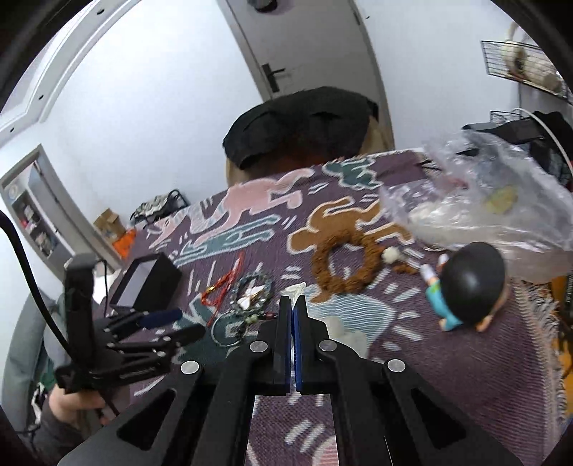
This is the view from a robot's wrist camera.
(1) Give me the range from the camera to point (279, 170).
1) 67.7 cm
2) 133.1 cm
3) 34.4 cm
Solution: 1) 67.7 cm
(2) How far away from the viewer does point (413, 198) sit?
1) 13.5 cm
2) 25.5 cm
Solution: 2) 25.5 cm
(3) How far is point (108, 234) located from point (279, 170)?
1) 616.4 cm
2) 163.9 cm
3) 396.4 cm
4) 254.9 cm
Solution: 4) 254.9 cm
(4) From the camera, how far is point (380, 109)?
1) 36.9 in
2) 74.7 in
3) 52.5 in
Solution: 3) 52.5 in
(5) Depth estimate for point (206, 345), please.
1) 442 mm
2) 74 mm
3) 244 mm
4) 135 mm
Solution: 3) 244 mm
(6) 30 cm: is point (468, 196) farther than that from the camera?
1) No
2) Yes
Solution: 1) No
